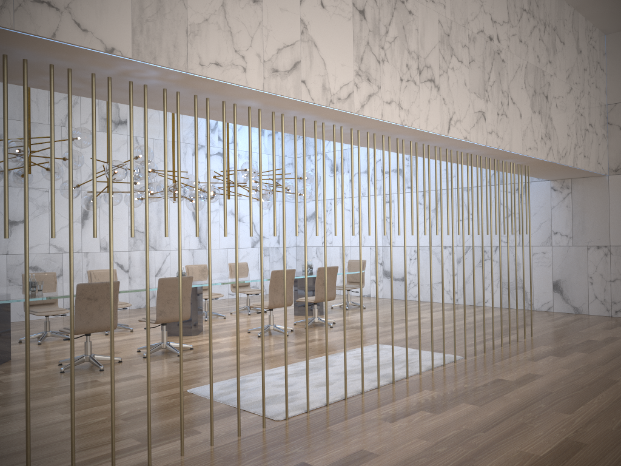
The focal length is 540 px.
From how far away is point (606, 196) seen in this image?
9550mm

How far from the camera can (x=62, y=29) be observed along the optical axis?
2836 mm

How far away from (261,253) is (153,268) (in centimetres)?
846

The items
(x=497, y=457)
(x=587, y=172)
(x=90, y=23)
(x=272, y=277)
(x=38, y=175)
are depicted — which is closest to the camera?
(x=90, y=23)

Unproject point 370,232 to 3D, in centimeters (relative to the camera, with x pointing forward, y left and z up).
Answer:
(509, -57, 0)

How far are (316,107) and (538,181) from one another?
7.47 meters

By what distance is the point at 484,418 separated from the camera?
4250 millimetres

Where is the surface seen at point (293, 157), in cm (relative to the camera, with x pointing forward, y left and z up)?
(1511, 49, 212)

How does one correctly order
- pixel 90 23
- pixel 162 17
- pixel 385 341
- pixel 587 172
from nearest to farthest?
pixel 90 23 < pixel 162 17 < pixel 385 341 < pixel 587 172

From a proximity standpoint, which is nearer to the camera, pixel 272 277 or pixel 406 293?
pixel 406 293

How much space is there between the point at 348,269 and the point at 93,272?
15.7 ft

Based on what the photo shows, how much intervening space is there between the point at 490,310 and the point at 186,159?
7502 millimetres

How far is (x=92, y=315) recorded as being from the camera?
20.0 feet

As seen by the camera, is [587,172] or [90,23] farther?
[587,172]

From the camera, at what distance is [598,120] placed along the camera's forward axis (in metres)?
9.18

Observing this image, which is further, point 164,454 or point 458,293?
point 458,293

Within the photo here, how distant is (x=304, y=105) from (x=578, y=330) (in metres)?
6.16

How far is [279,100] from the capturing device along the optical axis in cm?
410

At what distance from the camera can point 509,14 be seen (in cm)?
676

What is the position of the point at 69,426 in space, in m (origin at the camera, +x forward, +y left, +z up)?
(4.22, 1.89, -1.52)

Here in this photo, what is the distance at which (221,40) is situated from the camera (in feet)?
11.7

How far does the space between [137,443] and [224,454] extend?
0.69m

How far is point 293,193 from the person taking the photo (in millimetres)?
9268
